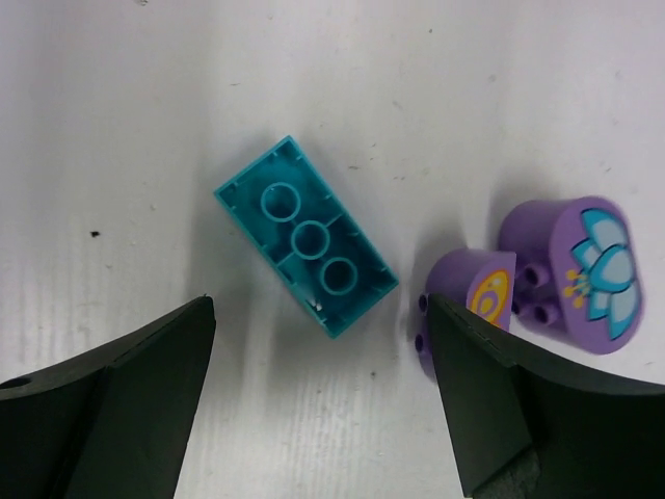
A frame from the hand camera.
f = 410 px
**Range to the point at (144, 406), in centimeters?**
The depth of the point at (144, 406) is 9.5 centimeters.

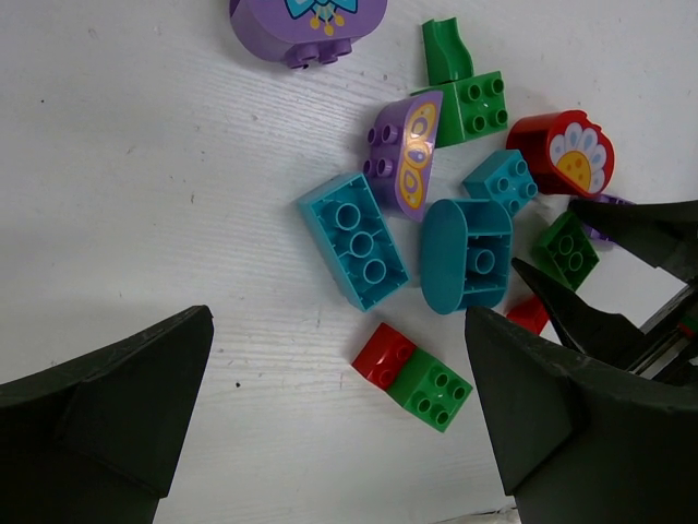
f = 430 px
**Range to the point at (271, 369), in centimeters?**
The depth of the point at (271, 369) is 22.8 centimeters.

